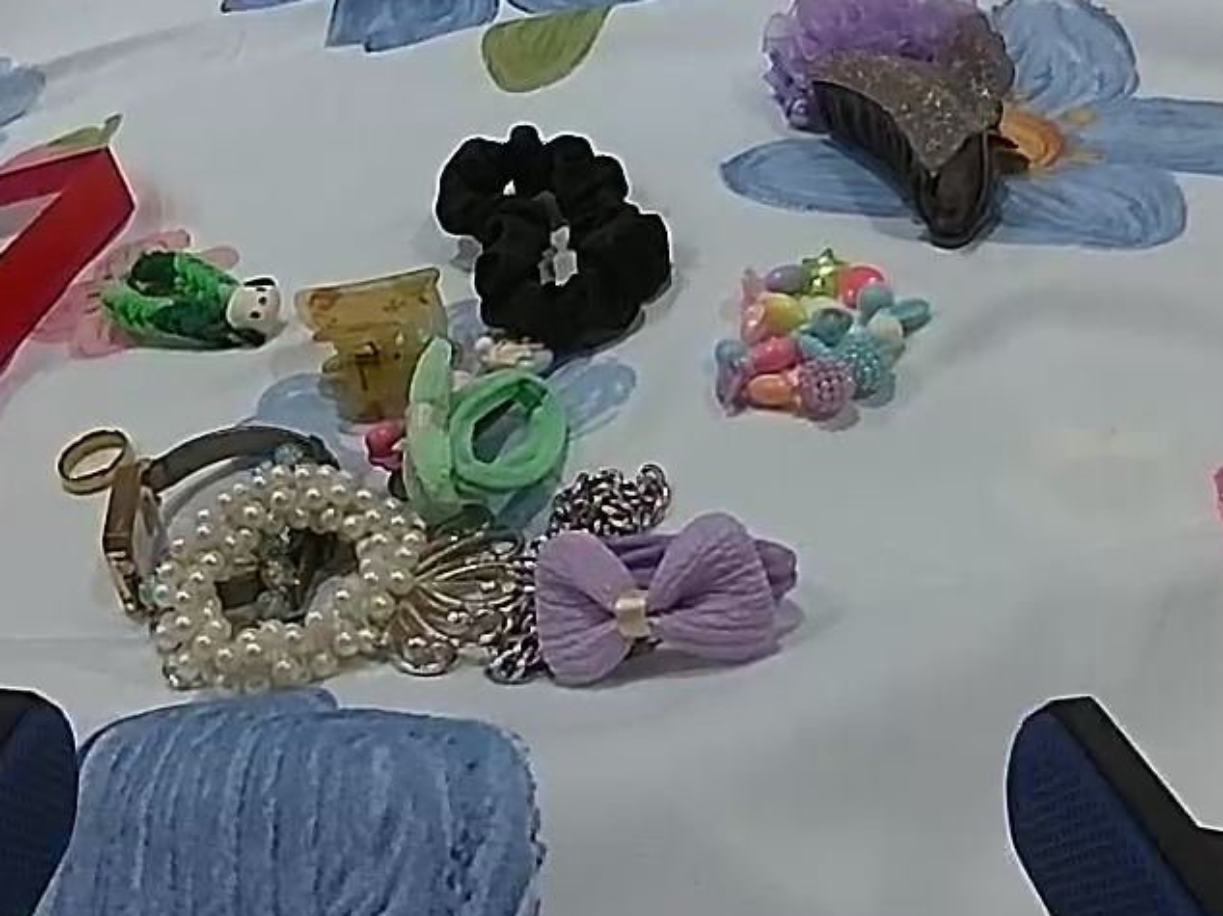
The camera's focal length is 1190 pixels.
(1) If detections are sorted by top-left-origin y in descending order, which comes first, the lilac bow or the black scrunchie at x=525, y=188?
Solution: The lilac bow
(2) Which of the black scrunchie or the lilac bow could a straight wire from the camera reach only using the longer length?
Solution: The black scrunchie
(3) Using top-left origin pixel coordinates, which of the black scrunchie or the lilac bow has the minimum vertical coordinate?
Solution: The black scrunchie
